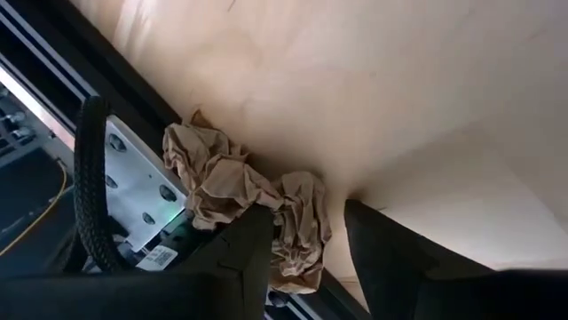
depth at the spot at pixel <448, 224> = 8.4 centimetres
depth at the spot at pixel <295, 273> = 10.9 centimetres
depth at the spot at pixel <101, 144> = 9.2 centimetres
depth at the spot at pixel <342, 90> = 7.7 centimetres
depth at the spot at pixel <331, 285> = 13.4 centimetres
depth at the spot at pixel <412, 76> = 6.5 centimetres
